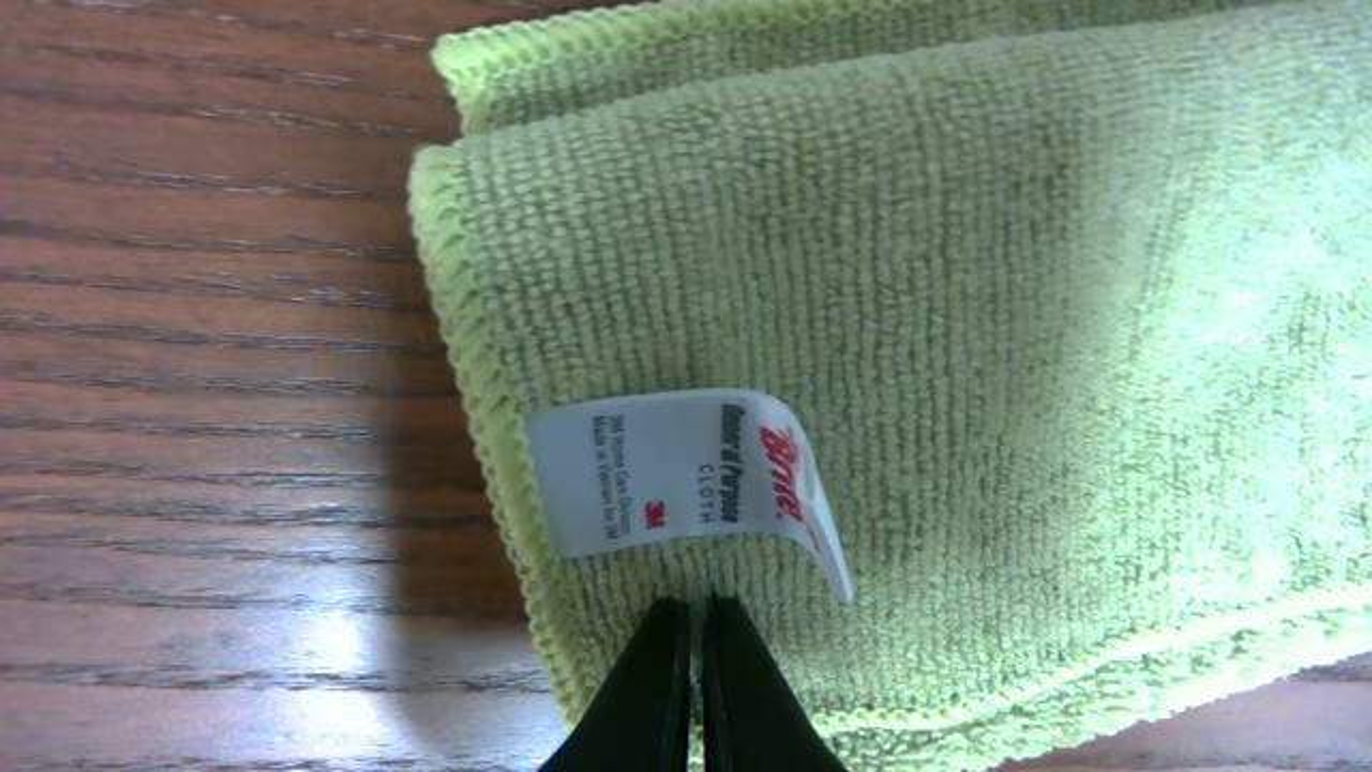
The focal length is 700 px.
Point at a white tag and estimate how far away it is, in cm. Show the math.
Pixel: (674, 464)
Edges: (531, 453), (826, 500)
Size in pixels = √((826 - 531)² + (500 - 453)²) = 299 px
Actual size ≈ 3.5 cm
Distance = focal length × actual size / size in pixels = 700 × 3.5 / 299 = 8.2 cm
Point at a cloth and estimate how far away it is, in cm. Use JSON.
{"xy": [974, 221], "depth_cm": 7.6}
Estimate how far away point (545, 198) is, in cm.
7.0
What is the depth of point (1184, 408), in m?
0.09
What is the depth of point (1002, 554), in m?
0.09
